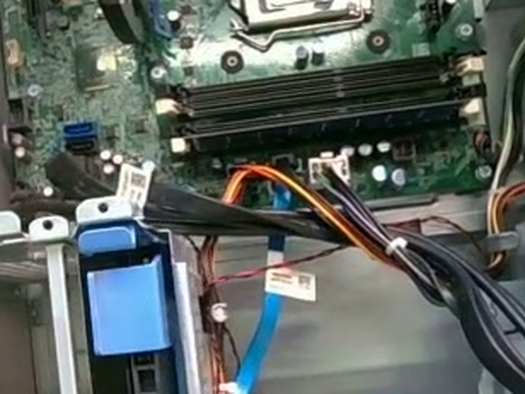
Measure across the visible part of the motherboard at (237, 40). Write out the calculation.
Physical size ≈ 24.4 cm
Edge pixels: (4, 40), (478, 40)
Size in pixels = 478 − 4 = 474 px
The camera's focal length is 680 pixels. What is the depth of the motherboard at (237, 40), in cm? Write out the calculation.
Depth = focal length × physical size ÷ size in pixels = 680 × 24.4 ÷ 474 = 35.0 cm
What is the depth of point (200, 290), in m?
0.27
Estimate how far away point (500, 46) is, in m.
0.35
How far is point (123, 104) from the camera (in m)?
0.35
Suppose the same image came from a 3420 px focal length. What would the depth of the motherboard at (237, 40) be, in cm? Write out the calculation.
Depth = focal length × physical size ÷ size in pixels = 3420 × 24.4 ÷ 474 = 176.1 cm
